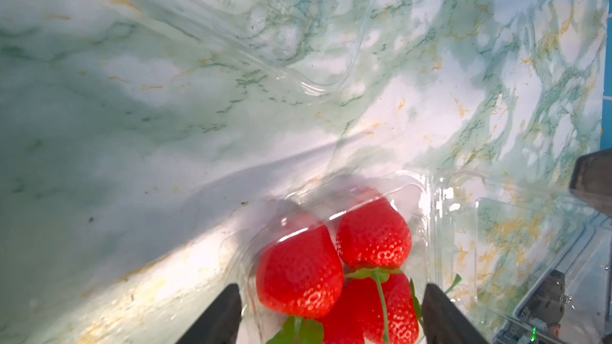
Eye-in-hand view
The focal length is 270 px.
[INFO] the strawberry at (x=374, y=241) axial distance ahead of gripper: 0.03 meters
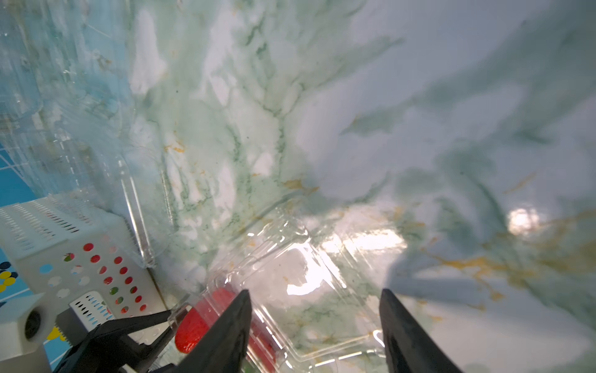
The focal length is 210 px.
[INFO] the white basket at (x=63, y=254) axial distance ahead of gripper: 0.09 meters
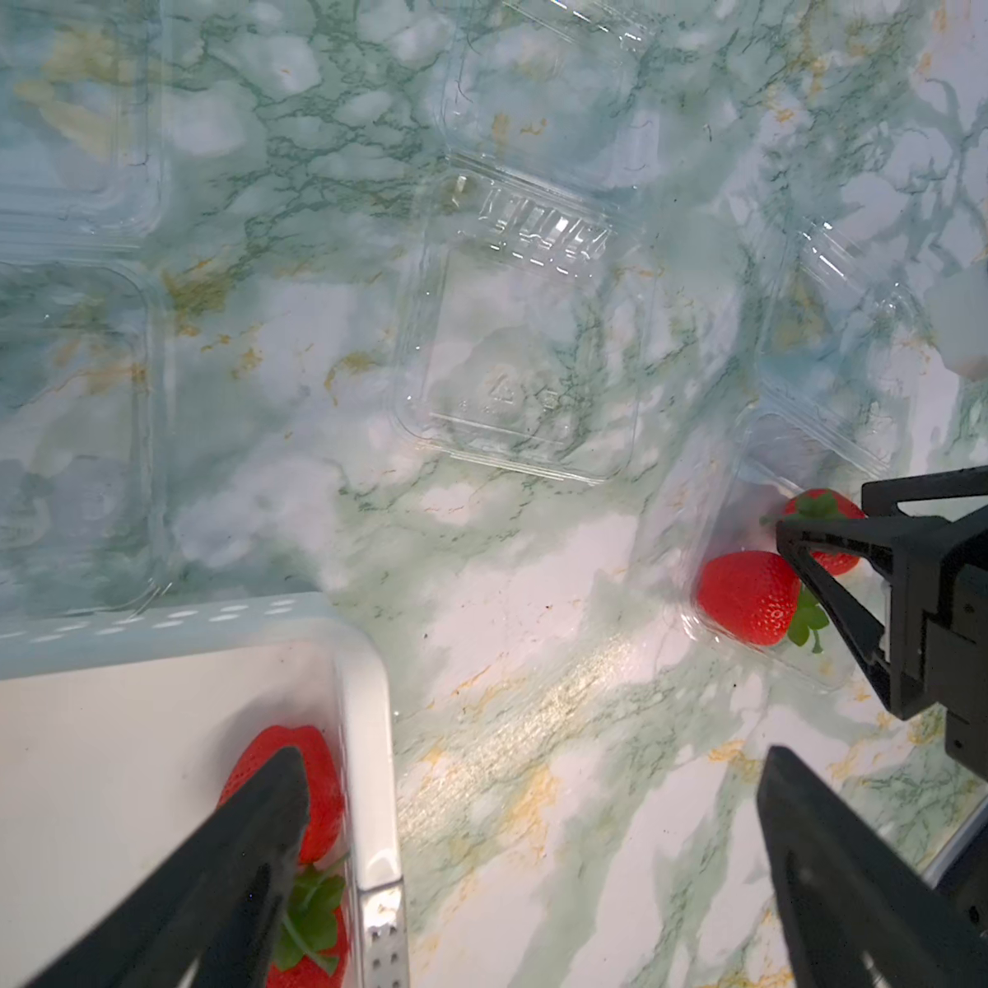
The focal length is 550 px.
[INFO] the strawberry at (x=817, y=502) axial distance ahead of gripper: 0.17 meters
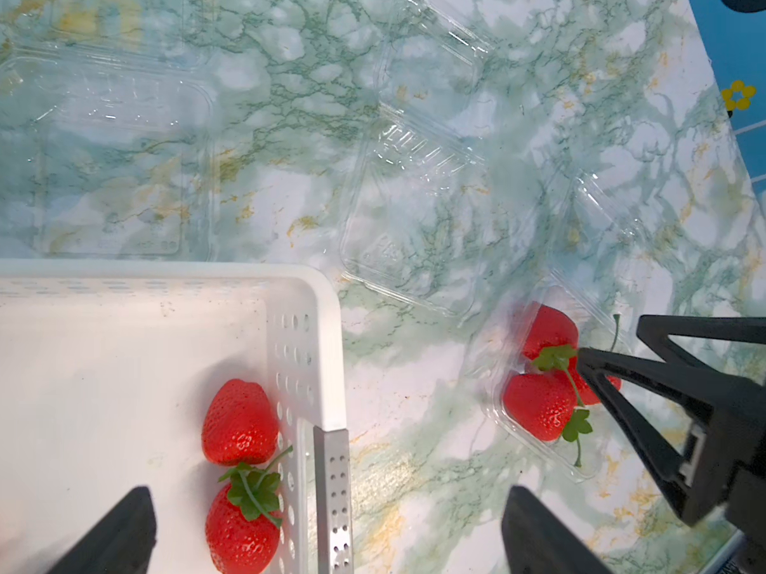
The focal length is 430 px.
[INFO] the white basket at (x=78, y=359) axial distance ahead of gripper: 0.11 meters
